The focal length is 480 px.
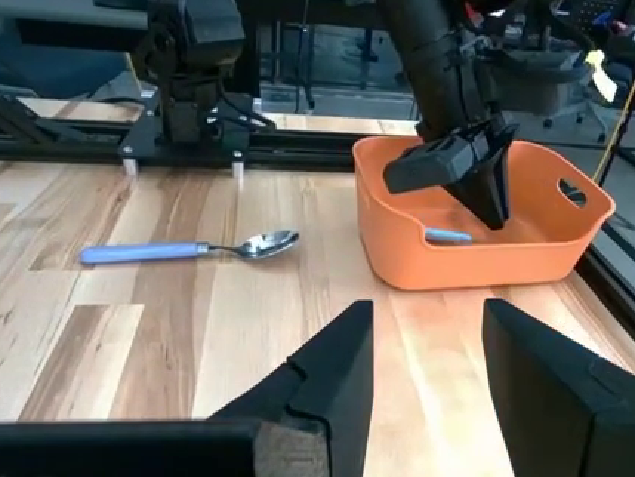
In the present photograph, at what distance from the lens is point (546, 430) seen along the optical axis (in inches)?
2.67

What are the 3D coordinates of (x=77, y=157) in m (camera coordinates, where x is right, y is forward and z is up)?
(-0.241, 0.525, 0.082)

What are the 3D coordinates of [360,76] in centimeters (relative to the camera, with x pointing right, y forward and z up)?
(33.5, 363.8, 123.4)

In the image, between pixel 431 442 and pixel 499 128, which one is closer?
pixel 431 442

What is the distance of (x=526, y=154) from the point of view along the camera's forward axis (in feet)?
1.481

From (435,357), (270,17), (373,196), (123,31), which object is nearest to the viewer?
(435,357)

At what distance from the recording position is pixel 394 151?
0.445m

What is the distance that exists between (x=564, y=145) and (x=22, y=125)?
332.9 centimetres

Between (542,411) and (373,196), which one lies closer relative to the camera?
(542,411)

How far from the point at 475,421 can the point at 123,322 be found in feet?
0.781

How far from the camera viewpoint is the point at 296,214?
47.1 cm

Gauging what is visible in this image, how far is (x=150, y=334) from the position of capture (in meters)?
0.332

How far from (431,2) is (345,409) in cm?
31.1

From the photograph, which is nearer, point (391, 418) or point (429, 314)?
point (391, 418)

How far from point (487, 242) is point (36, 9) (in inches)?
32.15

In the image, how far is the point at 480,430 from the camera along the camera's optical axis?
0.274 meters

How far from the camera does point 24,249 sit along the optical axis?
403 mm

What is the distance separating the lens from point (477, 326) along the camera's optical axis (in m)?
0.348

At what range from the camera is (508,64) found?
31.1 cm

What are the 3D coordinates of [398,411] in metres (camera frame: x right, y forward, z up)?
(0.049, 0.284, -0.104)

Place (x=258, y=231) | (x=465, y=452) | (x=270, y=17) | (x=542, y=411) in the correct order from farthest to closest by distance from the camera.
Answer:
(x=270, y=17) → (x=258, y=231) → (x=465, y=452) → (x=542, y=411)

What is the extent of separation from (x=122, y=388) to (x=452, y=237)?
0.918 ft

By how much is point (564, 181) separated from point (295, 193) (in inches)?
10.47
